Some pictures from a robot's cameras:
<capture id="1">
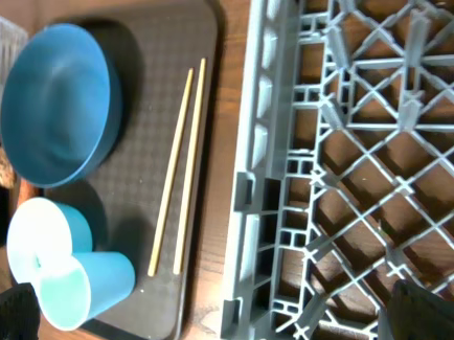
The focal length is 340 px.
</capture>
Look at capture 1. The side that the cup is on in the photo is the left.
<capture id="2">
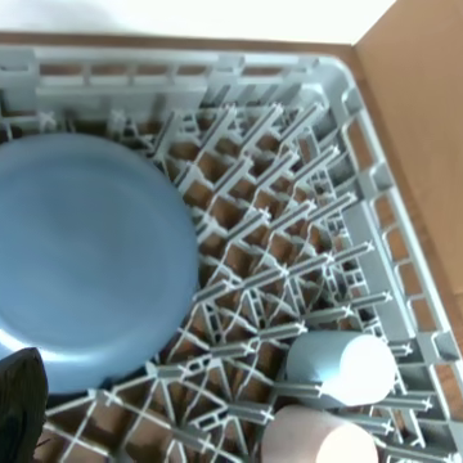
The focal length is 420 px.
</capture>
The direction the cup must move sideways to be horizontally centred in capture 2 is left.
